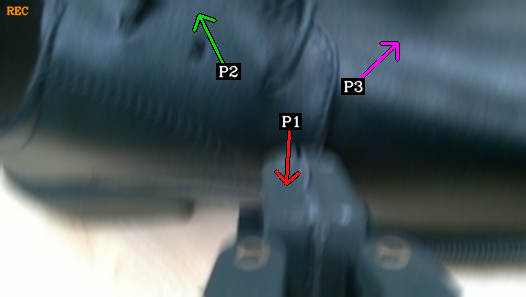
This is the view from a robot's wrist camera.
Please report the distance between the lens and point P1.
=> 89 mm
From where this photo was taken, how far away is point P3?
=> 108 mm
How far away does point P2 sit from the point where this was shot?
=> 100 mm
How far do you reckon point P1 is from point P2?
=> 45 mm
